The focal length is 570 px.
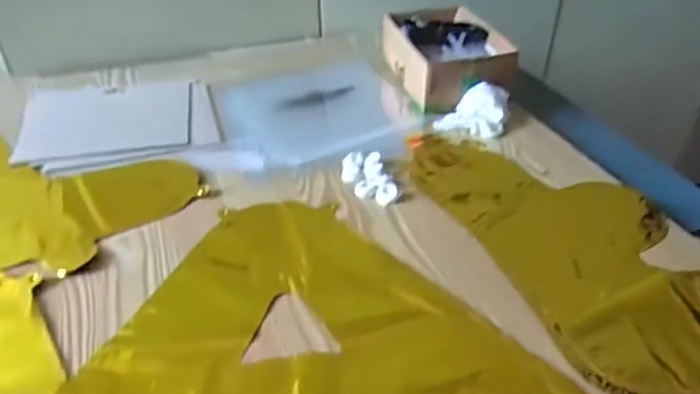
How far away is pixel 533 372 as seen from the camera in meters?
0.41

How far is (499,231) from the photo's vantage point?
55.3 centimetres

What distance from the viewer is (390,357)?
42.3cm

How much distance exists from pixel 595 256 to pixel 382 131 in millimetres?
294

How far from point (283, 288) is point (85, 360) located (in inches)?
6.29

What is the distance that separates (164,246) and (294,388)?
20.7 cm

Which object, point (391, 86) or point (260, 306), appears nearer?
point (260, 306)

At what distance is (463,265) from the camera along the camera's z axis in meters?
0.50

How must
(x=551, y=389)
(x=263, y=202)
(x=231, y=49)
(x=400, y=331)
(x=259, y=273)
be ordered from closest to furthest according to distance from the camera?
1. (x=551, y=389)
2. (x=400, y=331)
3. (x=259, y=273)
4. (x=263, y=202)
5. (x=231, y=49)

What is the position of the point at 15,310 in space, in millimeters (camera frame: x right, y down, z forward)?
(-275, 93, 469)

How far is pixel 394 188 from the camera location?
1.929 feet

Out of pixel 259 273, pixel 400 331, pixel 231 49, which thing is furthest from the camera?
pixel 231 49

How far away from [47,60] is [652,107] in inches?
53.48

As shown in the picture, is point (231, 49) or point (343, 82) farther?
point (231, 49)

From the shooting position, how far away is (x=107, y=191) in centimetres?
60.8

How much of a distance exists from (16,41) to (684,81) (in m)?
1.42

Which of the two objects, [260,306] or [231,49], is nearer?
[260,306]

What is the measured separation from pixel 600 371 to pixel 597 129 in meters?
0.40

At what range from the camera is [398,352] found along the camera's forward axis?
1.395 ft

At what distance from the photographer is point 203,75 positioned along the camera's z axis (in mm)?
824

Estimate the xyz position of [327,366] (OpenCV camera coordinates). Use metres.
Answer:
(-0.017, 0.126, 0.420)

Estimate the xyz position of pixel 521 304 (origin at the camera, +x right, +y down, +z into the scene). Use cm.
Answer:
(14.2, 8.9, 46.5)

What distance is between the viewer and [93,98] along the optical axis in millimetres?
775
